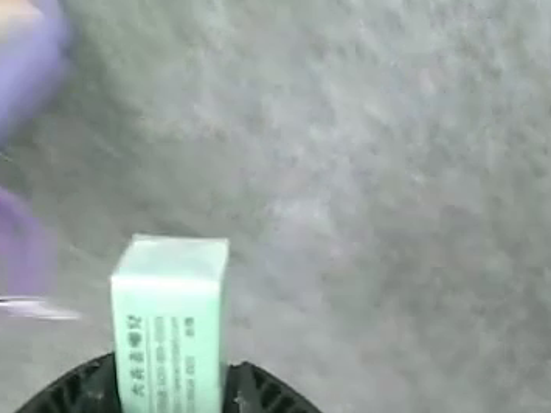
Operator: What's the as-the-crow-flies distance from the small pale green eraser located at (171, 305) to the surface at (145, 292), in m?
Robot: 0.004 m.
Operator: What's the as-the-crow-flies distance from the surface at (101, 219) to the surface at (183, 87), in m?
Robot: 0.061 m.
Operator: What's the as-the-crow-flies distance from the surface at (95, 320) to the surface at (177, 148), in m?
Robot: 0.075 m.
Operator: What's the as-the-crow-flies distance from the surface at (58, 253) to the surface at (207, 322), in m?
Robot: 0.179 m.
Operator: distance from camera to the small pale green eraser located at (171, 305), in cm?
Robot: 10.2 cm.
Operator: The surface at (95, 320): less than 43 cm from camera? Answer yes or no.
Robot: Yes.
